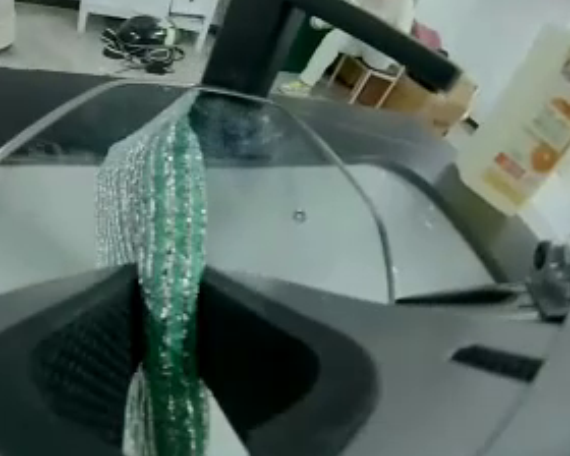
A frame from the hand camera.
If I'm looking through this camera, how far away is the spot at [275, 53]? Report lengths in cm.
~19.2 cm
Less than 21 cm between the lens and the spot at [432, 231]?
no
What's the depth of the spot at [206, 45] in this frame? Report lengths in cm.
~204.7 cm
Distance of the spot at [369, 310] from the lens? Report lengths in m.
~0.088 m
